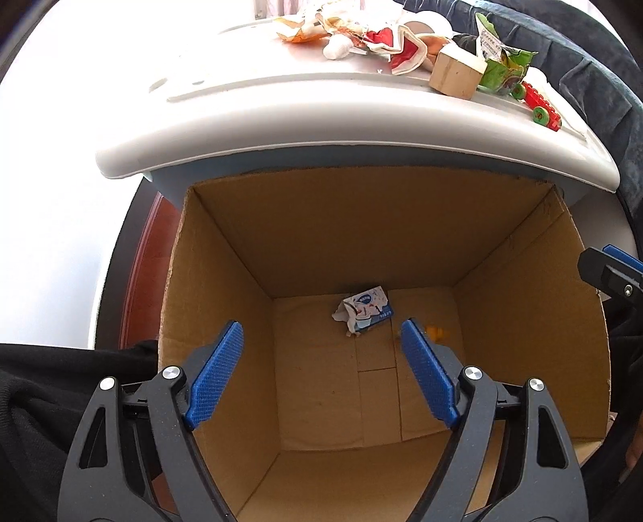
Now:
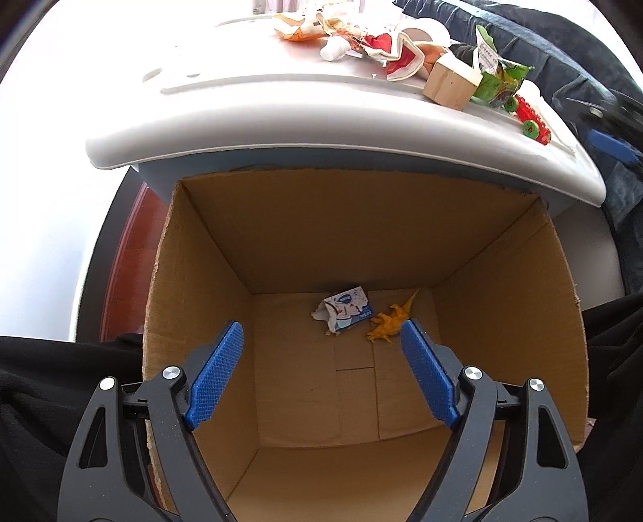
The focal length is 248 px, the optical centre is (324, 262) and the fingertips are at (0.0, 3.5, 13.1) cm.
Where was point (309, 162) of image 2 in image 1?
[318, 161]
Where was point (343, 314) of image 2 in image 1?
[362, 314]
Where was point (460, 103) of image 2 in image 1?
[467, 92]
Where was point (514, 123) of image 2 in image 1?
[523, 110]
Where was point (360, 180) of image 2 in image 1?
[371, 176]
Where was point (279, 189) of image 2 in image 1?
[291, 190]
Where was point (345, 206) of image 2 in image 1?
[359, 205]
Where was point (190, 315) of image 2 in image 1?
[207, 320]
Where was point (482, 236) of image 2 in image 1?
[499, 228]
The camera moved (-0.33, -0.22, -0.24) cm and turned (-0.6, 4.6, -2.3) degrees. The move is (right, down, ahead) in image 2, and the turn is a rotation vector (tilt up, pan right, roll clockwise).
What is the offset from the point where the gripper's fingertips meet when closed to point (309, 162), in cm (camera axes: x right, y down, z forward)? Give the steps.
Same point in image 1: (318, 161)
Lens distortion: small
Corrected for the turn = (318, 161) rotated by (0.6, -4.6, 2.3) degrees = (302, 157)
Parallax in x = 302 - 309 = -7 px, too small to triangulate
Depth ≈ 16.5 cm
Right of the camera ≈ -1.1 cm
Down from the camera ≈ -7.1 cm
From the fingertips = (right, down, depth) - fingertips = (-1.1, -7.1, 16.5) - (0.0, 3.5, 13.1) = (-1.1, -10.6, 3.4) cm
Is that point where the fingertips would close? no
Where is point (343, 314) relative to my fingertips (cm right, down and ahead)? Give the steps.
Same point in image 1: (362, 314)
Lens distortion: small
Corrected for the turn = (362, 314) rotated by (0.6, -4.6, 2.3) degrees = (340, 312)
Parallax in x = 340 - 343 = -3 px, too small to triangulate
Depth ≈ 38.4 cm
Right of the camera ≈ 3.0 cm
Down from the camera ≈ 8.3 cm
From the fingertips = (right, down, depth) - fingertips = (3.0, 8.3, 38.4) - (0.0, 3.5, 13.1) = (3.0, 4.8, 25.3) cm
Is that point where the fingertips would close? no
